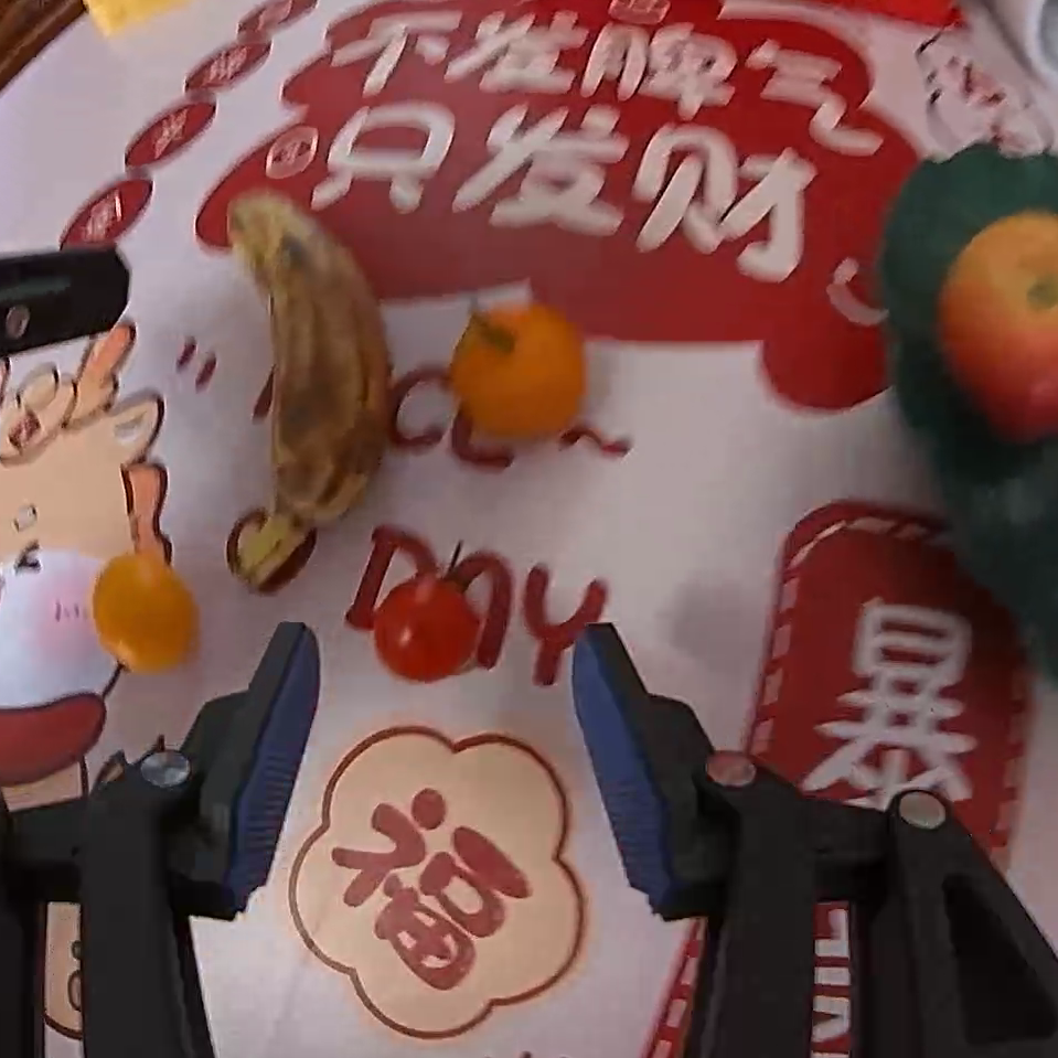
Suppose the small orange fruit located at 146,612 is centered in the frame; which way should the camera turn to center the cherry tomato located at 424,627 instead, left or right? Right
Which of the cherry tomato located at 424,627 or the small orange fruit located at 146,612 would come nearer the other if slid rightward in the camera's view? The small orange fruit
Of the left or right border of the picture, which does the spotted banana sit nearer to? Left
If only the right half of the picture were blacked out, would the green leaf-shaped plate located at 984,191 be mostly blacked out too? Yes
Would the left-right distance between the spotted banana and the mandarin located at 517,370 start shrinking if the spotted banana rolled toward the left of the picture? No
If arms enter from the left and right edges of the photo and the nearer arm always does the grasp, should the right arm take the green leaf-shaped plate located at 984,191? Yes
